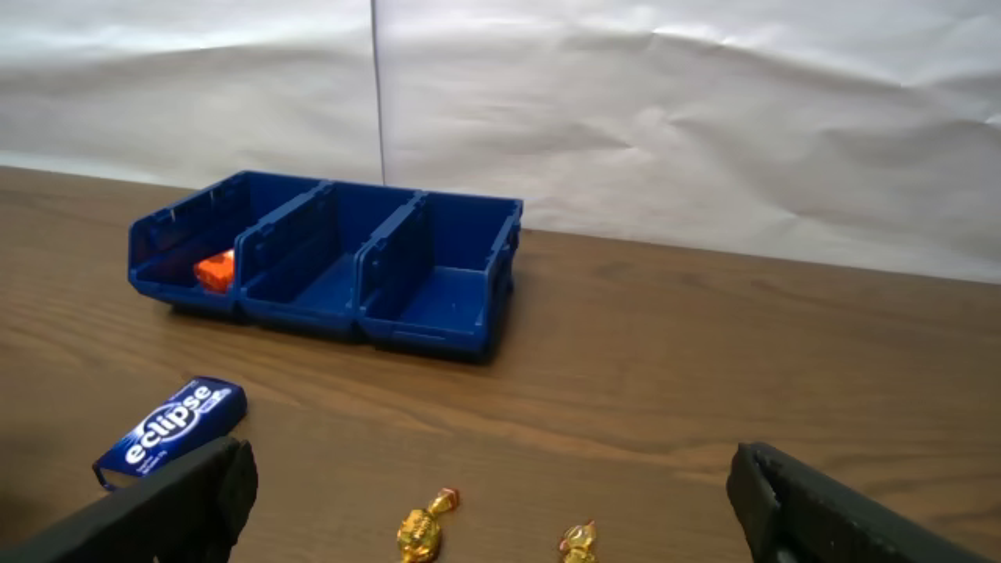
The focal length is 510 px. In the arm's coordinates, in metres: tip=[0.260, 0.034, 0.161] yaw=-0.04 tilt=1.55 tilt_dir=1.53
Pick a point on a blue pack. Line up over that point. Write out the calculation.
Blue pack: at (169, 430)
Where the gripper would land: below the image
Offset right in the image: about -0.184 m
Offset up in the image: about 0.135 m
Image right, in the arm's axes = (cos(yaw), sin(yaw)) = (cos(-0.04), sin(-0.04)) = (0.999, -0.040)
Image up, in the arm's axes = (-sin(yaw), cos(yaw)) = (0.040, 0.999)
Move = offset right * image right + offset up * image up = -0.184 * (0.999, -0.040) + 0.135 * (0.040, 0.999) = (-0.178, 0.142) m
New position = tip + move = (0.260, 0.034) + (-0.178, 0.142) = (0.082, 0.176) m
Distance to move = sqrt((-0.178)^2 + 0.142^2) = 0.228 m
Lined up already (within 0.02 m)? 0.228 >= 0.02, so no
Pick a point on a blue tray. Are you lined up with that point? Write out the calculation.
Blue tray: at (446, 313)
Where the gripper would land: below the image
Offset right in the image: about -0.044 m
Offset up in the image: about 0.298 m
Image right, in the arm's axes = (cos(yaw), sin(yaw)) = (cos(-0.04), sin(-0.04)) = (0.999, -0.040)
Image up, in the arm's axes = (-sin(yaw), cos(yaw)) = (0.040, 0.999)
Move = offset right * image right + offset up * image up = -0.044 * (0.999, -0.040) + 0.298 * (0.040, 0.999) = (-0.032, 0.299) m
New position = tip + move = (0.260, 0.034) + (-0.032, 0.299) = (0.228, 0.333) m
Distance to move = sqrt((-0.032)^2 + 0.299^2) = 0.301 m
Lined up (within 0.02 m)? 0.301 >= 0.02, so no
